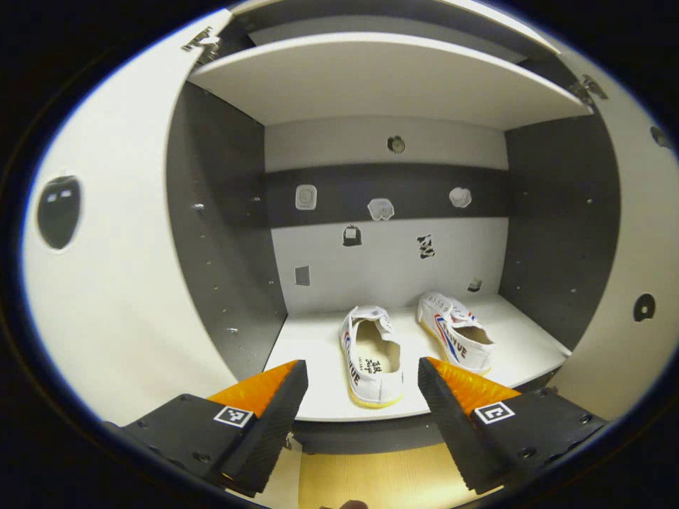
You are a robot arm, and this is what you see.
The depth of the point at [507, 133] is 30.1 centimetres.
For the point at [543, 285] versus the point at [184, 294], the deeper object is the point at [543, 285].
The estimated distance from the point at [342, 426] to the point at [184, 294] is 23.4 centimetres.
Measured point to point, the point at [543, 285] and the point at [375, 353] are 31.2 centimetres apart.
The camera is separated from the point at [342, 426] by 19.0 centimetres.
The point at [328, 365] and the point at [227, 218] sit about 26.7 centimetres from each other.
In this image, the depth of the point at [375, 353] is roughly 29.8 centimetres.
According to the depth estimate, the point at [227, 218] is 25.7 centimetres from the camera.
